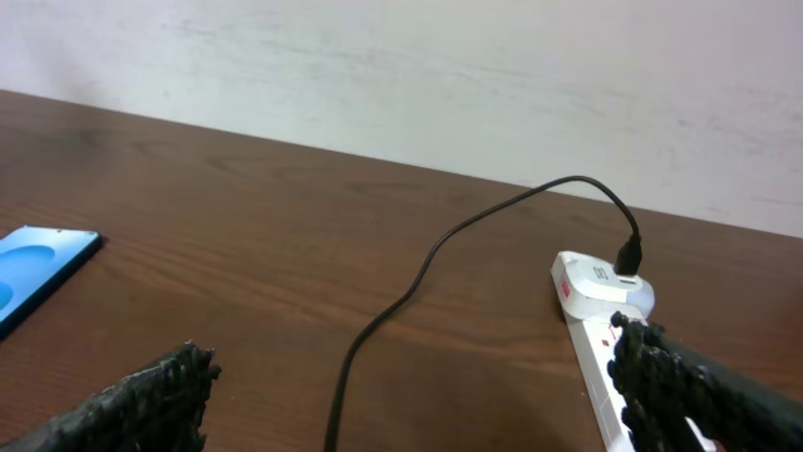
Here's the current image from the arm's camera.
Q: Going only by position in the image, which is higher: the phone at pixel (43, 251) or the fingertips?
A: the phone at pixel (43, 251)
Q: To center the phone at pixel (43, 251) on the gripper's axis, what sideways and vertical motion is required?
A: left: 0.302 meters; down: 0.092 meters
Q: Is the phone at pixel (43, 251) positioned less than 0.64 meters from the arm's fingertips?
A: yes
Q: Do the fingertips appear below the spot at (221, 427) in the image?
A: no
